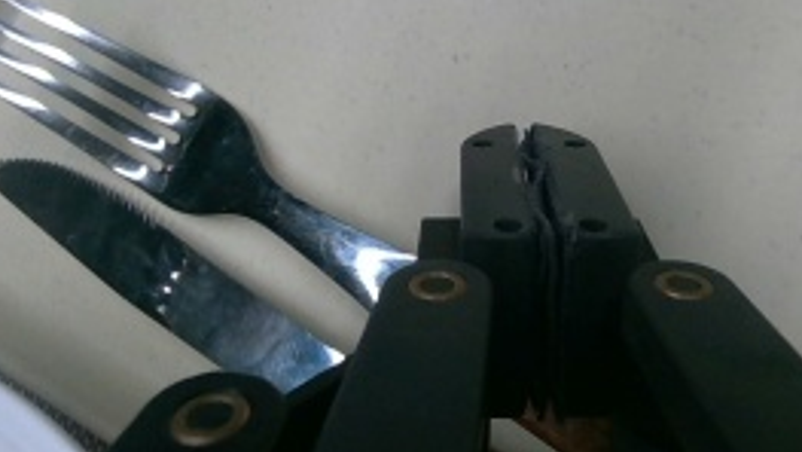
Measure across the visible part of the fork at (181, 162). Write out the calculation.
Physical size ≈ 2.3 cm
Endpoints: (158, 199), (222, 99)
Size in the image = √((222 − 158)² + (199 − 99)²) = 119 px
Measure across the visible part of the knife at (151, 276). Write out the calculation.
Physical size ≈ 1.5 cm
Endpoints: (132, 304), (178, 240)
Size in the image = √((178 − 132)² + (304 − 240)²) = 79 px
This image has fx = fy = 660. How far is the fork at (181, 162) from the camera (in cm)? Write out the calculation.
Depth = focal length × physical size / size in the image = 660 × 2.3 / 119 = 12.8 cm
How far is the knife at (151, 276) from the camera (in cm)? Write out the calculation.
Depth = focal length × physical size / size in the image = 660 × 1.5 / 79 = 12.5 cm
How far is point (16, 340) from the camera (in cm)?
12.5
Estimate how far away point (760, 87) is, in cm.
10.4
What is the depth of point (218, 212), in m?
0.126
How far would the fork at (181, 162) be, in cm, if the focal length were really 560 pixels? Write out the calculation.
Depth = focal length × physical size / size in the image = 560 × 2.3 / 119 = 10.8 cm
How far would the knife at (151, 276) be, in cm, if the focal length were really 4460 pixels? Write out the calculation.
Depth = focal length × physical size / size in the image = 4460 × 1.5 / 79 = 84.7 cm
